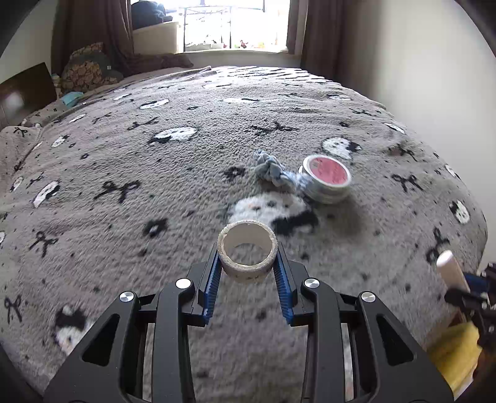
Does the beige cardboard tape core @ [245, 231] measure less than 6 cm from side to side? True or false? True.
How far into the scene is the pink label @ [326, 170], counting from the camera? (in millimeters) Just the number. 217
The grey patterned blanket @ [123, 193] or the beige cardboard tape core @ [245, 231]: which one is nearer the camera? beige cardboard tape core
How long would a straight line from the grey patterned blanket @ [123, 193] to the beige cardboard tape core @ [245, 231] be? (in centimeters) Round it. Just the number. 20
